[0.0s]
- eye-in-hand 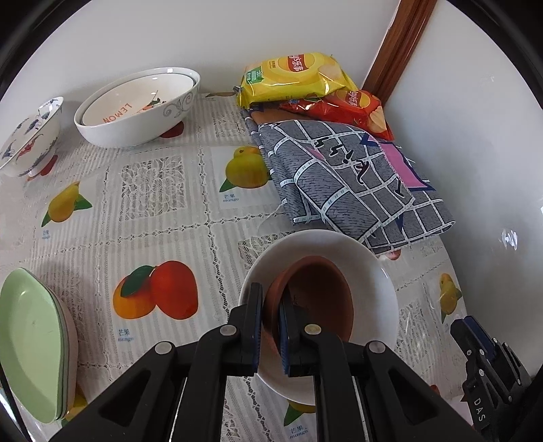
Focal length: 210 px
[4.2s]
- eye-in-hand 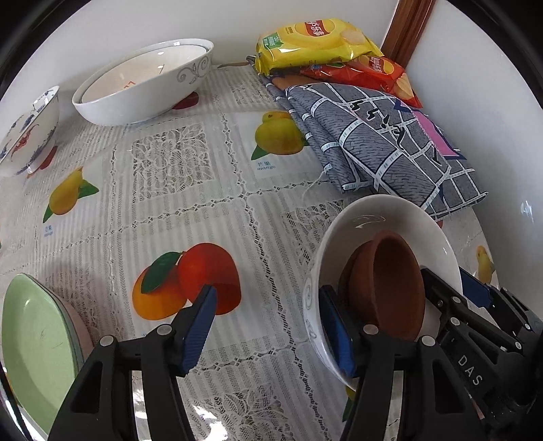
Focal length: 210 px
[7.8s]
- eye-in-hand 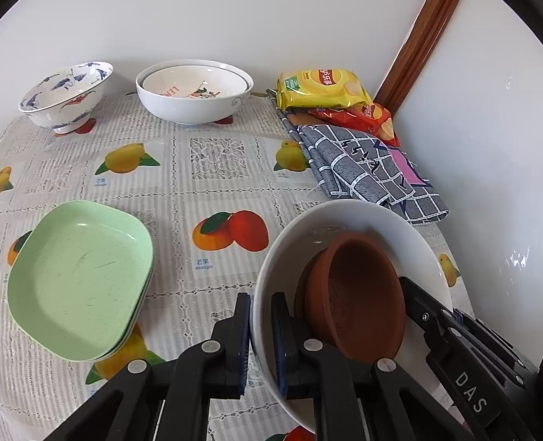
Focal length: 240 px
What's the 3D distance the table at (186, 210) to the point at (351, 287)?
Approximately 19.7 cm.
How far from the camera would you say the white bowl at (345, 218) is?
Estimated at 12.8 cm.
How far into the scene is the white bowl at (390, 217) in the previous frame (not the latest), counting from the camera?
Somewhere near 12.1 cm.
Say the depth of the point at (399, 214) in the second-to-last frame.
Close to 12.0 cm.
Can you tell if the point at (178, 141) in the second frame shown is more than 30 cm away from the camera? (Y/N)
N
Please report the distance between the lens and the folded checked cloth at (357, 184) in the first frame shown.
Close to 22.5 cm.
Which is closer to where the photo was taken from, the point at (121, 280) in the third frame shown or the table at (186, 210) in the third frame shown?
The point at (121, 280) in the third frame shown sits closer.
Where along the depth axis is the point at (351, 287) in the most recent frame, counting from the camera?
Roughly 13.0 cm from the viewpoint.
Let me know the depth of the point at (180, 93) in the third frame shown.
It's about 38.0 cm away.
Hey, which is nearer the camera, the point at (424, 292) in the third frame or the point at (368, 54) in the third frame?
The point at (424, 292) in the third frame, by the look of it.
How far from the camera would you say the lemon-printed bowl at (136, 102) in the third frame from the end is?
Looks like 25.0 cm.
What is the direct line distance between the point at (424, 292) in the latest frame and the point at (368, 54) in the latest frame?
They're about 62.2 cm apart.
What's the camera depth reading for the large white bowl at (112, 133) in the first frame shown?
Estimated at 16.7 cm.
